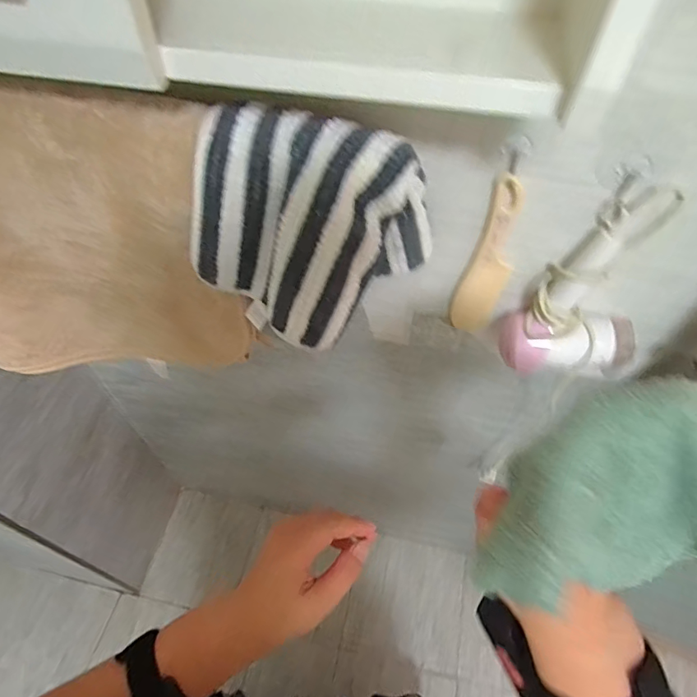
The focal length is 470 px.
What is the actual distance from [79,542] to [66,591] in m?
0.43

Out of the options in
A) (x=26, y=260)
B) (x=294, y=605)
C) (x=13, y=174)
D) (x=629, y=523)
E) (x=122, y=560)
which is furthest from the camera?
(x=122, y=560)

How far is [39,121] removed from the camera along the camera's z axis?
1.242 feet

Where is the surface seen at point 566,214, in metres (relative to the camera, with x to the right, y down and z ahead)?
(0.213, -0.131, 0.457)

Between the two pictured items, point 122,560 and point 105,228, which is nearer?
point 105,228

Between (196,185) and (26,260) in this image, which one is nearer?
(196,185)

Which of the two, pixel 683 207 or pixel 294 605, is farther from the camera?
pixel 683 207

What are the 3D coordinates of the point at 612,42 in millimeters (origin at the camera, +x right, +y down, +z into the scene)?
(124, -144, 220)

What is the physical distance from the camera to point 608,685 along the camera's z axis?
0.24 metres

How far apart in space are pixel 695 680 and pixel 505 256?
4.487 ft

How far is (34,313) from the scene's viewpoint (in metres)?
0.53

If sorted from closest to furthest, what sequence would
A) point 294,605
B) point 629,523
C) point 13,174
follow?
point 629,523, point 294,605, point 13,174

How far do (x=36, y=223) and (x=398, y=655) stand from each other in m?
1.27

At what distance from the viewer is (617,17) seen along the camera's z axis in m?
0.21

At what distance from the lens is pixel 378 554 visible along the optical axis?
4.376 ft

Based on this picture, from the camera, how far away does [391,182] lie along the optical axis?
14.07 inches

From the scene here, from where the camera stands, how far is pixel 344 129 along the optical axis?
0.35m

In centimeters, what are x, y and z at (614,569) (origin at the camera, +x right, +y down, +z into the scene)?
(12.0, 10.0, 21.2)

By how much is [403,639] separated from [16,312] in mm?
1197

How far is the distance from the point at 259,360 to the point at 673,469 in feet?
2.03

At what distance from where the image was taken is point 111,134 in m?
0.38

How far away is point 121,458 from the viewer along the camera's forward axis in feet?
3.55

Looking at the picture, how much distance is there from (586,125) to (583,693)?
0.29 metres
